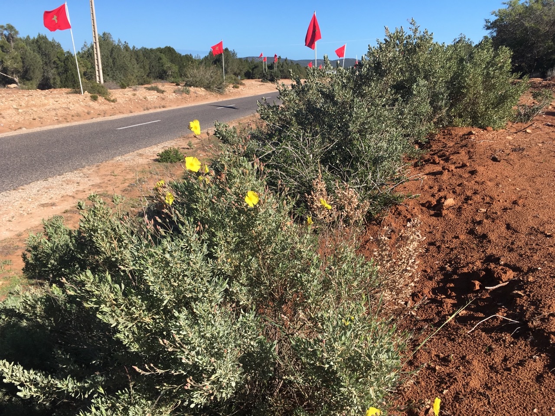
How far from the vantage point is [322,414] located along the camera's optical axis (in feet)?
4.34

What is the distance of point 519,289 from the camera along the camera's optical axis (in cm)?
219

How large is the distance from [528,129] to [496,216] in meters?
3.41

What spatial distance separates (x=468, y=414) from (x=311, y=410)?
70cm

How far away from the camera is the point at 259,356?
1.52m

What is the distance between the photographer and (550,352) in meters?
1.75

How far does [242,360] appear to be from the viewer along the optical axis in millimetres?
1525

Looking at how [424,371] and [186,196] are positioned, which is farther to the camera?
[186,196]

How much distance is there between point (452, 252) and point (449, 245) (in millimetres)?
127

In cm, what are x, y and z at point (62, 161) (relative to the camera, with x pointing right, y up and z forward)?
(-475, 102, 771)

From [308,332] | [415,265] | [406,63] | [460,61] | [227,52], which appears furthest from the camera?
[227,52]

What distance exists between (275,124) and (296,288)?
3162 millimetres

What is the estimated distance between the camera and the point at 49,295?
2.30m

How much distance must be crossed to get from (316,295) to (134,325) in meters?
0.82

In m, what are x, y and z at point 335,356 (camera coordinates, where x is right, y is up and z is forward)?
(0.20, -0.52, 1.23)

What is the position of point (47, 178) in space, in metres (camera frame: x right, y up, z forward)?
(-4.34, 0.55, 6.60)

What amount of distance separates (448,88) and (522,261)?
4.33m

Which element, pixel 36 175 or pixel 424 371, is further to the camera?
pixel 36 175

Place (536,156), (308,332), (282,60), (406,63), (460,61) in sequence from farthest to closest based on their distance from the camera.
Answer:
1. (282,60)
2. (460,61)
3. (406,63)
4. (536,156)
5. (308,332)

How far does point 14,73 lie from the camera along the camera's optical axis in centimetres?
2209

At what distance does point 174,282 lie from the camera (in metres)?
1.47

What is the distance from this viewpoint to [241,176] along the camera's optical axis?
183 cm

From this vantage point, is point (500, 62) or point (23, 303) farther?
point (500, 62)
